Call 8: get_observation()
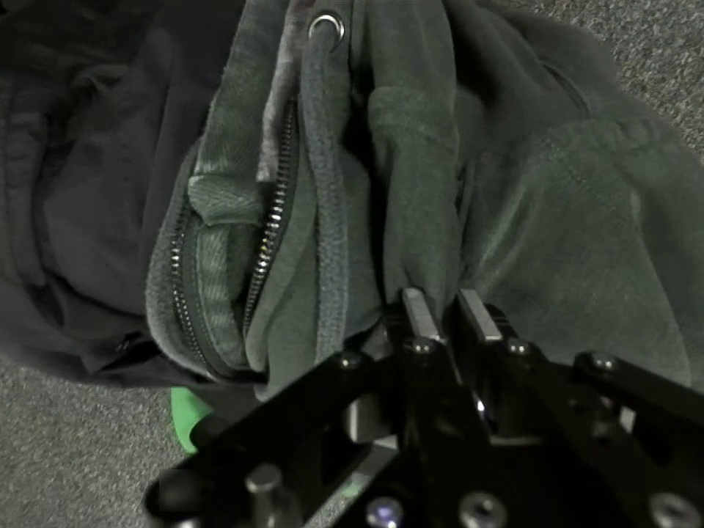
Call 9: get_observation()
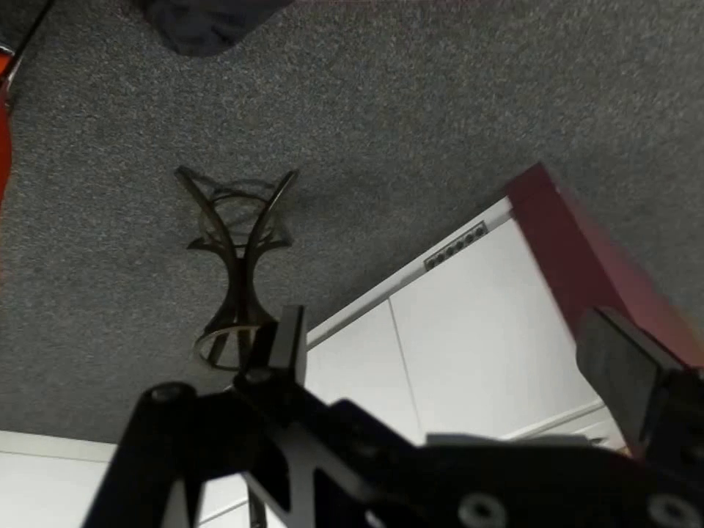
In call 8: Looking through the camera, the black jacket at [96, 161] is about 7 in away.
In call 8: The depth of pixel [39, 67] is 9 in.
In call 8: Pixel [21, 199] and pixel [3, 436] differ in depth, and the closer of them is pixel [21, 199].
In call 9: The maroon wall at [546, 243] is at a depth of 68 in.
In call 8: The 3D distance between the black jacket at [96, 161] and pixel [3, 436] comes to 59 in.
